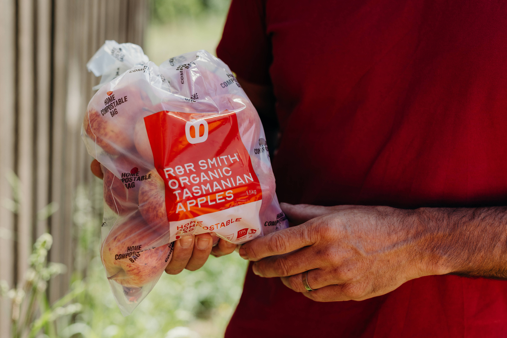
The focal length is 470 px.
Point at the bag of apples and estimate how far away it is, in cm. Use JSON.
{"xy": [173, 162], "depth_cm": 39.4}
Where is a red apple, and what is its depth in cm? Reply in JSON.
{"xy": [116, 116], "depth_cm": 40.6}
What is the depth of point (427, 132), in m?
0.442
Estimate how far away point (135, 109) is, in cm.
40.6
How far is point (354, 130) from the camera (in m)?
0.475
